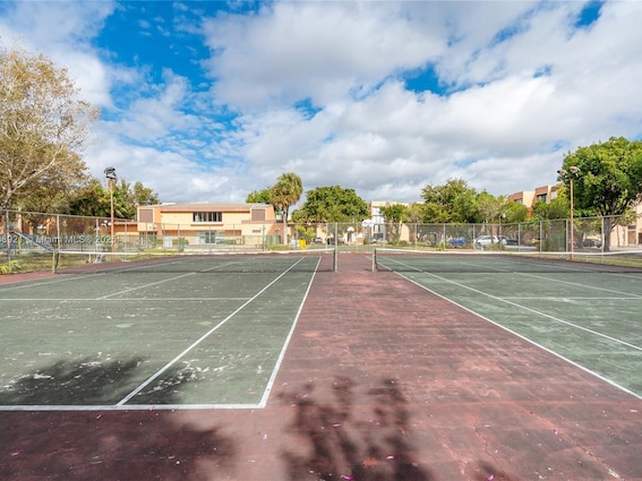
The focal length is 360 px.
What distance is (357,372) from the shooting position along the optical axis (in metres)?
5.01

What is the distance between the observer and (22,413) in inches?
160

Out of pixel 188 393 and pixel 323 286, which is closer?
pixel 188 393

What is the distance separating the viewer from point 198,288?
1352 centimetres

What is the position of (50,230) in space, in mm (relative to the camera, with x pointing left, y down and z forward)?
(16772, -627, 23293)

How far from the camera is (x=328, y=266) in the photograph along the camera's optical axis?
22.7 m

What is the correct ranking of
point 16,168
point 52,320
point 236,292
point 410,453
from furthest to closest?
point 16,168 > point 236,292 > point 52,320 > point 410,453

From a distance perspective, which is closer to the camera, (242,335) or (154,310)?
(242,335)

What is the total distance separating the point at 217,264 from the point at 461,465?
79.6 ft

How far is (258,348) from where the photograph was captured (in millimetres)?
6195

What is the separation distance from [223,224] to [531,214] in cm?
5552

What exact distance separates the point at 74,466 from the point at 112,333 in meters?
4.56

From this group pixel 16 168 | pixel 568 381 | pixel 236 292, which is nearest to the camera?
pixel 568 381

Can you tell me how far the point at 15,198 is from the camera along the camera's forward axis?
90.2 ft

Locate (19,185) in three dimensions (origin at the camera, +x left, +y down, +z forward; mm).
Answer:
(19610, -3614, 24540)

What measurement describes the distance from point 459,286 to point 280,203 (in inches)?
1844

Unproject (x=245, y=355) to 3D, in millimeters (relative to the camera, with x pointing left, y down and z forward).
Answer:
(1186, 1820, 5789)

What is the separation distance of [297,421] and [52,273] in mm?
20281

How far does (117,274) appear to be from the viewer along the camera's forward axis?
1873 cm

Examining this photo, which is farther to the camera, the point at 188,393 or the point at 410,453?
the point at 188,393

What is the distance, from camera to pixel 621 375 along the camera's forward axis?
4.79 metres

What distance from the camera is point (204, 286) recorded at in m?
13.8

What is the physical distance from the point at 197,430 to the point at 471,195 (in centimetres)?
5456
